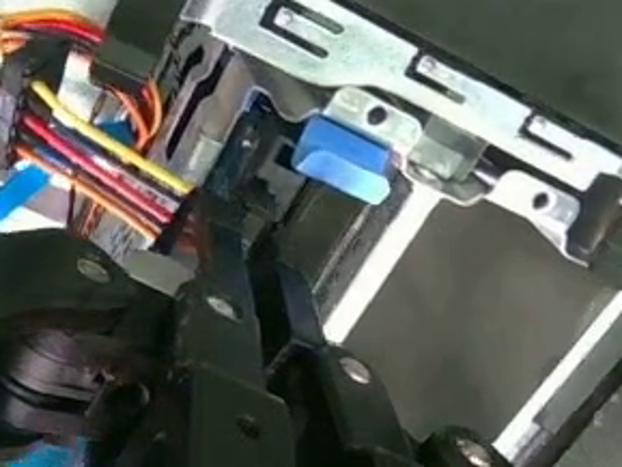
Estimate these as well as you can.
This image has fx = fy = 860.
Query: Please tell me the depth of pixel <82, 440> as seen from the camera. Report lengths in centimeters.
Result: 10.9
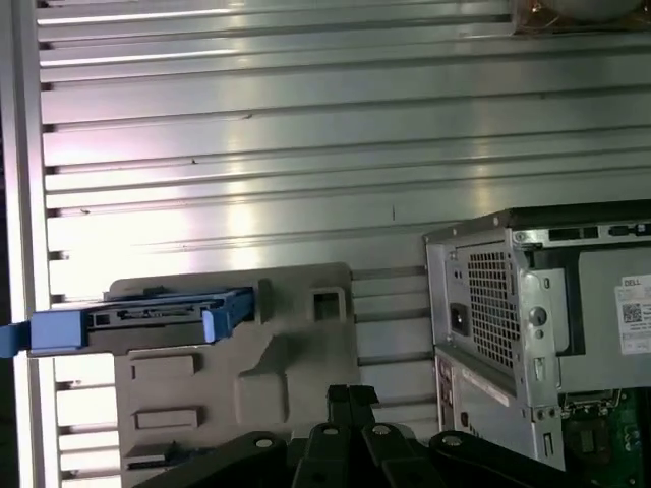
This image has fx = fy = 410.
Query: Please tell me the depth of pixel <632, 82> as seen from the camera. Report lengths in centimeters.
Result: 39.2
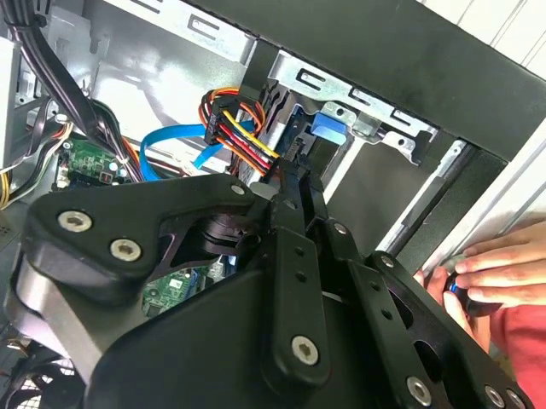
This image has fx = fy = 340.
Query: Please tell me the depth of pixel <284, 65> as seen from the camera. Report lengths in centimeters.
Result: 13.8
